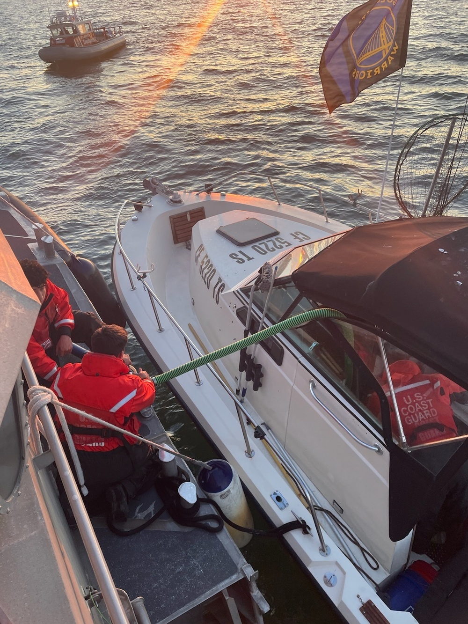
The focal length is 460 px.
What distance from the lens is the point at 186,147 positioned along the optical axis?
13.9 m

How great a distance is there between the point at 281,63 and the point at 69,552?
871 inches

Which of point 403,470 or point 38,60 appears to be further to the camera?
point 38,60

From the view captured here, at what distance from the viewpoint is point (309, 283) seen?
323cm

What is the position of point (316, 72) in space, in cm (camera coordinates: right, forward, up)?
(340, 1877, 984)

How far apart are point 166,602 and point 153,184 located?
5976mm

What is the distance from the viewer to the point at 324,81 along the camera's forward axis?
5.09 meters

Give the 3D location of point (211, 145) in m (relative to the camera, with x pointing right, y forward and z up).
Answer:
(-0.67, 13.84, 5.04)

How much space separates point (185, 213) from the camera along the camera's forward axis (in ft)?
22.9

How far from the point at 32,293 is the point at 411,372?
7.98ft

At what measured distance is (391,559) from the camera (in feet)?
10.1

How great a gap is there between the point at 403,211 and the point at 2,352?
19.7 feet

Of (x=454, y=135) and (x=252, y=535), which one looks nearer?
(x=252, y=535)

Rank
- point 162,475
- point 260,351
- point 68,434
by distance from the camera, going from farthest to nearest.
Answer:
point 260,351 → point 162,475 → point 68,434

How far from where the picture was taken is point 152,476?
3.33 meters

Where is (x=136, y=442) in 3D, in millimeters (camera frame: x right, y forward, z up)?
(-679, 3176, -909)

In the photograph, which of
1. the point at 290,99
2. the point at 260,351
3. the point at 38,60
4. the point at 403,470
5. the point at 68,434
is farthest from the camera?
the point at 38,60

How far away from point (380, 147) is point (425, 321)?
1116 centimetres

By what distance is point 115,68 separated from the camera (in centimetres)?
2430

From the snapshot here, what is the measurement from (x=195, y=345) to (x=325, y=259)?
2.35 meters

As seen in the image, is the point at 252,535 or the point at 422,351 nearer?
the point at 422,351

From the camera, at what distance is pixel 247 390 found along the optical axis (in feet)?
14.4

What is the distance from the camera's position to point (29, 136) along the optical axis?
15.4m
